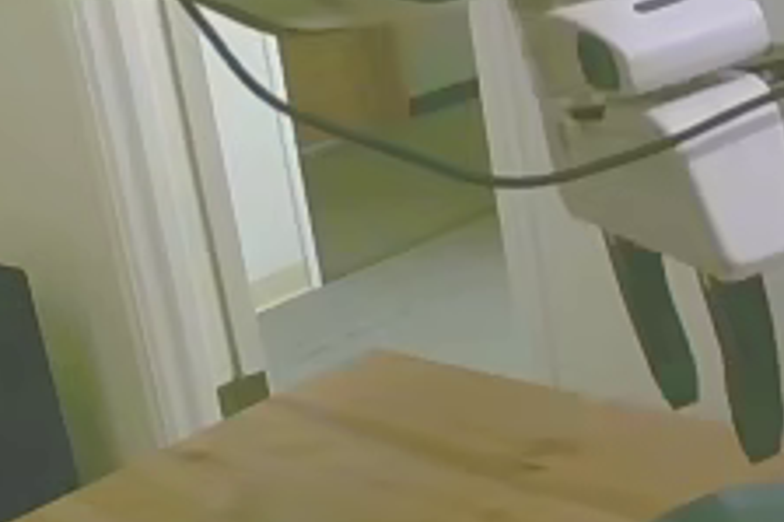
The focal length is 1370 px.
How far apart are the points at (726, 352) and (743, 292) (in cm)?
2.8
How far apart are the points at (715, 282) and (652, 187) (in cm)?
4.8
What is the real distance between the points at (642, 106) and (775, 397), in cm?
15.0
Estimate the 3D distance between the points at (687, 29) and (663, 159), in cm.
6.3
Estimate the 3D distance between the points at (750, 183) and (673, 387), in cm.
18.5
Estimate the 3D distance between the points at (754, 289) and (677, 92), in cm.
9.9
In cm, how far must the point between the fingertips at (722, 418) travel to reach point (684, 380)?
4.1
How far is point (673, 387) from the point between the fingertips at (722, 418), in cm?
4.1
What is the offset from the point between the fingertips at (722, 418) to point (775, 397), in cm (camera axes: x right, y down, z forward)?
1.8, -1.7, -5.0
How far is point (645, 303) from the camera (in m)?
0.675
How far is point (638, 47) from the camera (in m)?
0.525
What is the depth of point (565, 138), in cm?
68.3
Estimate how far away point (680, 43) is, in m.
0.528
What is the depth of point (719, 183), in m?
0.527
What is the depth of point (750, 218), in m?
0.532
